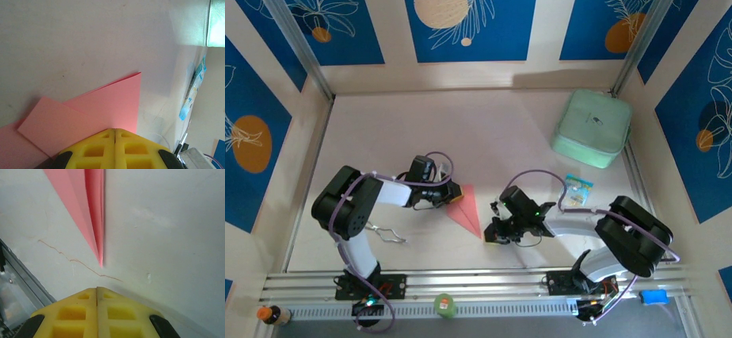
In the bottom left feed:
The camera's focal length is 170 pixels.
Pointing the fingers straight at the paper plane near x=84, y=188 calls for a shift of 1 cm to the left and 5 cm up.
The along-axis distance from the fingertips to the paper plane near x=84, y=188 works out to 2 cm.
